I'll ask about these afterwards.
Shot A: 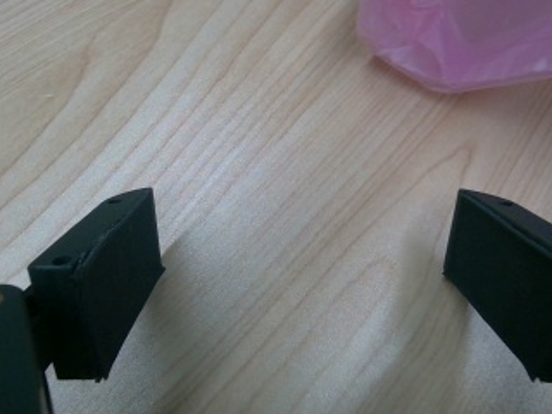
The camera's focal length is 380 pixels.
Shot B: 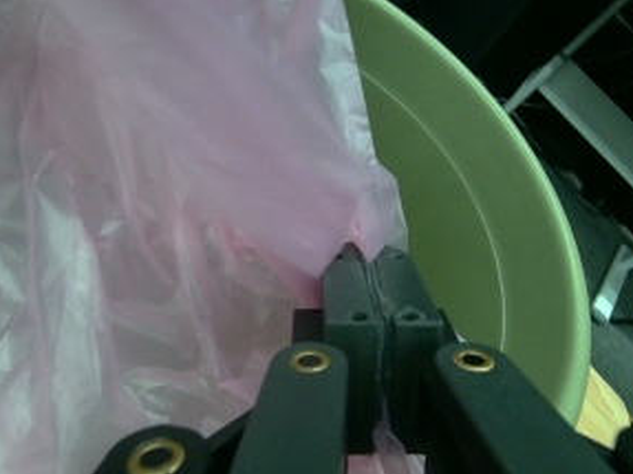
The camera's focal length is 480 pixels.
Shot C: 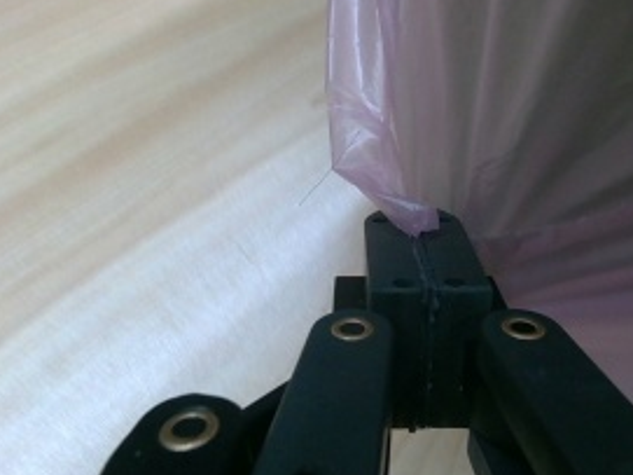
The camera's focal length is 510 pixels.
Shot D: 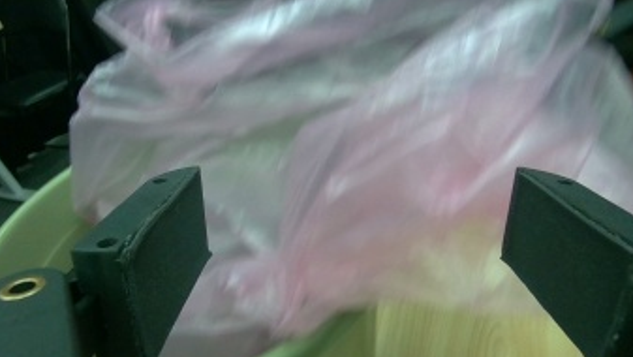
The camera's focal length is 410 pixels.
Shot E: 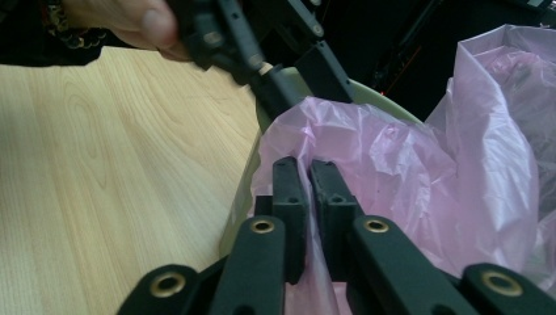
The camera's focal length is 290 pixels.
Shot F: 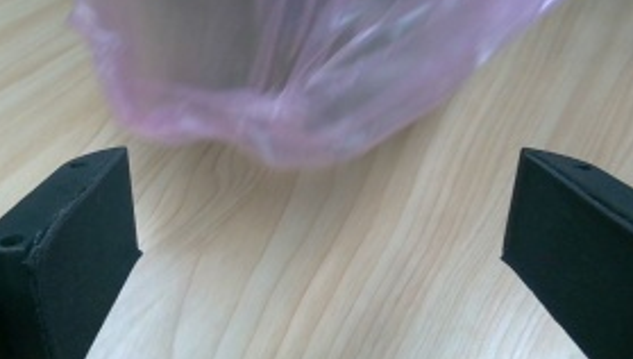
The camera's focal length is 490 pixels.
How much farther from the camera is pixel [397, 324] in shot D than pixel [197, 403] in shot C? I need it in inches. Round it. 11
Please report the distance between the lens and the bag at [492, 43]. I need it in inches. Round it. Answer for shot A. 5
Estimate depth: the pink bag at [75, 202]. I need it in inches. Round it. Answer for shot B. 6
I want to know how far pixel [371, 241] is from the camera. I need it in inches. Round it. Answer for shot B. 4
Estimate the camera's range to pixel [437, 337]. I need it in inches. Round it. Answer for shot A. 4
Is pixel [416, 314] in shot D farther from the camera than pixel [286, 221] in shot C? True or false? true
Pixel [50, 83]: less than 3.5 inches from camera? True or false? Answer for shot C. false
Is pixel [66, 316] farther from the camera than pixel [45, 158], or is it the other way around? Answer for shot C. pixel [45, 158]
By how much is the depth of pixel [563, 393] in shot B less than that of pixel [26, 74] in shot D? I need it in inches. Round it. 70
